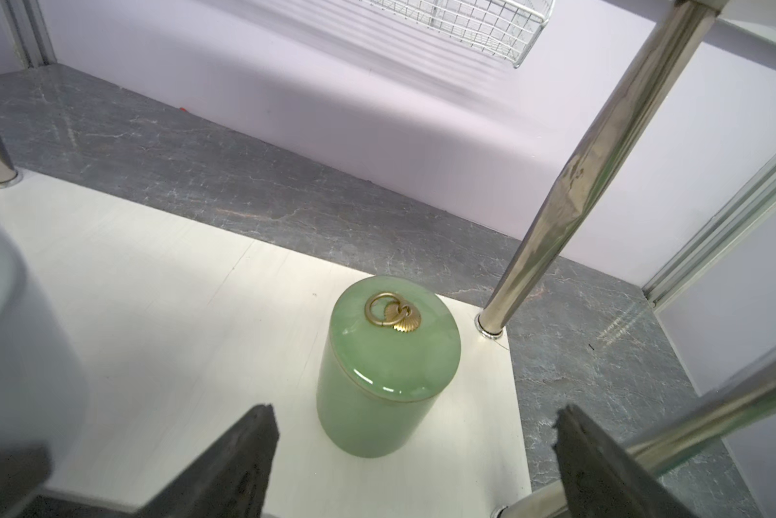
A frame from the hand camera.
Along the tool axis, the olive green tea canister at [390, 366] sits beyond the tool tip by 0.065 metres.
Relative to the jaws, the side-to-side position of the olive green tea canister at [390, 366] is 0.012 metres left.
